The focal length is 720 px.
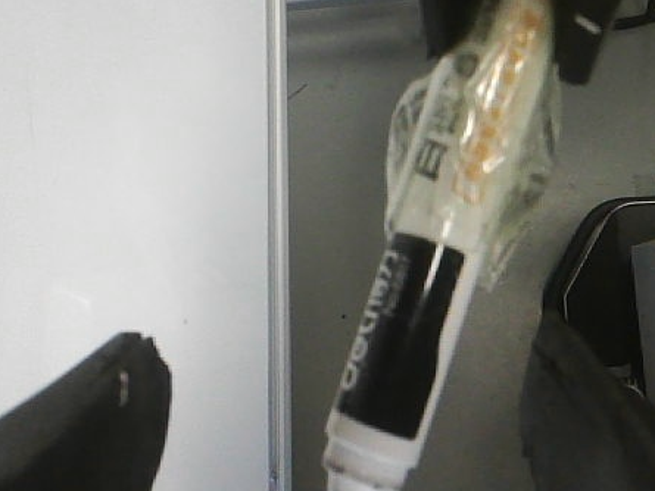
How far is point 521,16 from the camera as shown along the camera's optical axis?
10.8 centimetres

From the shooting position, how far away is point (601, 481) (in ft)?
0.294

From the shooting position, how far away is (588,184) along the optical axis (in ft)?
3.593

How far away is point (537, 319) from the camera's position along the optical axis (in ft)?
3.523

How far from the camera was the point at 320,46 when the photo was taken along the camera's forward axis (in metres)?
1.204

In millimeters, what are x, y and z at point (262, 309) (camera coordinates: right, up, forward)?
(-39, -39, 439)

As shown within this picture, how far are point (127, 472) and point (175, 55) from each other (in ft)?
1.129

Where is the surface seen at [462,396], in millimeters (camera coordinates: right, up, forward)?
(200, -223, 1071)

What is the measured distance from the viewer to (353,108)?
3.857ft

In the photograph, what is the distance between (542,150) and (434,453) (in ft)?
3.298

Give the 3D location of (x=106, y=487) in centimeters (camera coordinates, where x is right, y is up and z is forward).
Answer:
(-2.8, -3.1, 9.6)

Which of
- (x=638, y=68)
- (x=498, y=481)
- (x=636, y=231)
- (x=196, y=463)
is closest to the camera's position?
(x=196, y=463)

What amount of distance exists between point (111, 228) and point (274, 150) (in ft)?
0.445

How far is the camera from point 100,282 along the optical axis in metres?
0.357

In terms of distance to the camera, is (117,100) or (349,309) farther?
(349,309)

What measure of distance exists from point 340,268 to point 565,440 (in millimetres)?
1032

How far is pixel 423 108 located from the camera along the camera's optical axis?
11.7 cm

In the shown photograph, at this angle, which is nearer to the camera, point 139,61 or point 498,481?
point 139,61

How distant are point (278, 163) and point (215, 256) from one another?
0.084 metres

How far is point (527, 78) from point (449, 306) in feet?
0.121

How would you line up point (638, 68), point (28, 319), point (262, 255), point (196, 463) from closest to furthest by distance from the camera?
point (28, 319)
point (196, 463)
point (262, 255)
point (638, 68)

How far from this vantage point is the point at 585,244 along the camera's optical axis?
990 millimetres

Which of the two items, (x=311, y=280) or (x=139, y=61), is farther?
(x=311, y=280)
